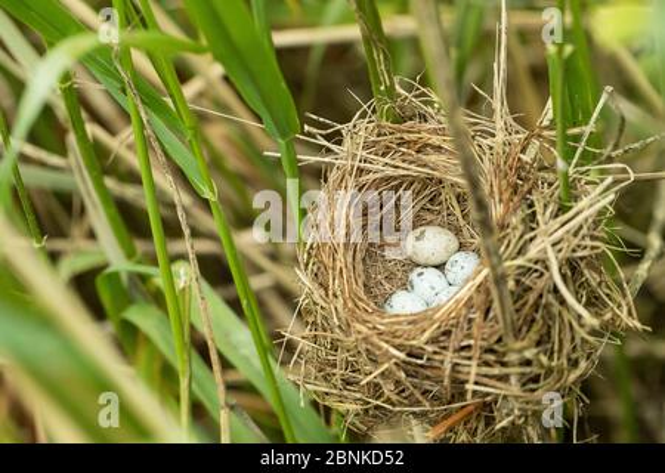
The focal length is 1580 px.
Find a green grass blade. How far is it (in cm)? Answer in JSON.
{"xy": [253, 368], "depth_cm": 67.1}
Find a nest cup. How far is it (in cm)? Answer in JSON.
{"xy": [460, 331], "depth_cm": 56.5}
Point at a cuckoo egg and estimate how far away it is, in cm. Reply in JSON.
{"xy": [430, 246], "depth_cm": 64.9}
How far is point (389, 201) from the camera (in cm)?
65.5
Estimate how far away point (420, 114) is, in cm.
64.8
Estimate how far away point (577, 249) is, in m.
0.563
